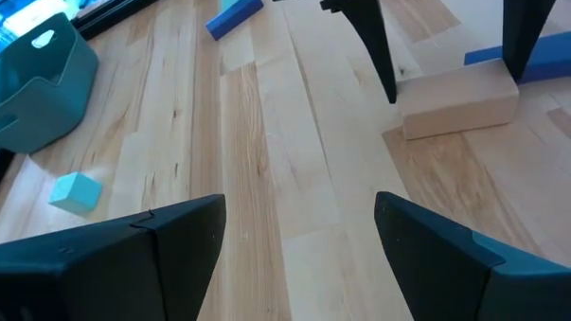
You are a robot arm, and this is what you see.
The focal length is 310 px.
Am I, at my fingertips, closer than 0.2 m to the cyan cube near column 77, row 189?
nope
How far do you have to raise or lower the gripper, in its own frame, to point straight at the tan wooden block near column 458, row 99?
up: 0.023 m
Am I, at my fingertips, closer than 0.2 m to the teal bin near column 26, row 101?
nope
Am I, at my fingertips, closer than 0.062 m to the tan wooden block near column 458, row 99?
nope
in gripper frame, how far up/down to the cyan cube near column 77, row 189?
down: 0.080 m
